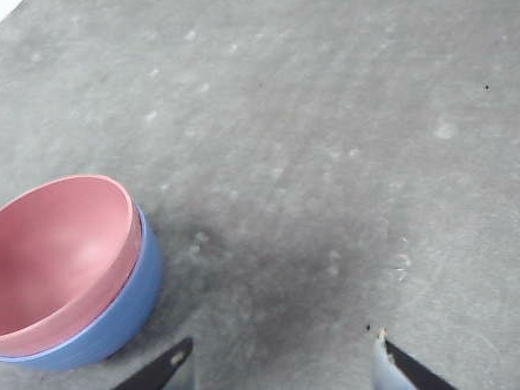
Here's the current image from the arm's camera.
Is there more horizontal room between the blue bowl at [120, 321] and the right edge of the photo than between it and the left edge? Answer in JSON.
=> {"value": "yes"}
Is the pixel column number of the blue bowl at [120, 321] lower than that of the image's centre column? Answer in JSON.
=> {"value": "yes"}
Which side, right or left, should the arm veer to deliberately nudge the round muted pinkish-red bowl at [53, 256]? Answer in JSON.
=> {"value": "left"}
